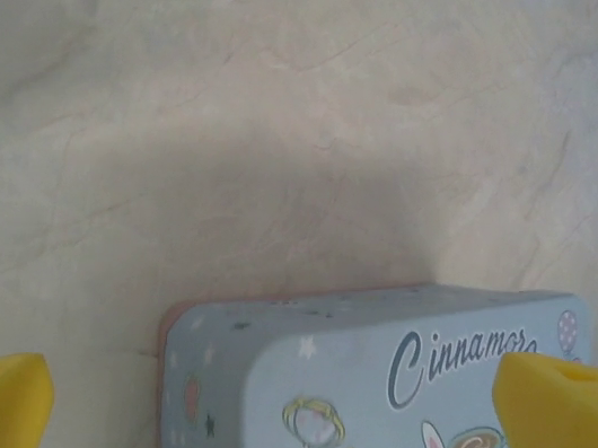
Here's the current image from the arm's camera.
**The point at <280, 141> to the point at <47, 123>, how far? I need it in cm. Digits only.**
9.8

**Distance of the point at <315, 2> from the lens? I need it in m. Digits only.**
0.219

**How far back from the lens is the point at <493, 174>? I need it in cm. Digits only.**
30.0

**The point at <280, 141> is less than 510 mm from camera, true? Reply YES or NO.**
YES.

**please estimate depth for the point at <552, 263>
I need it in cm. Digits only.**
33.9

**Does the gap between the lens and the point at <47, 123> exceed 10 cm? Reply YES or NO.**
YES.

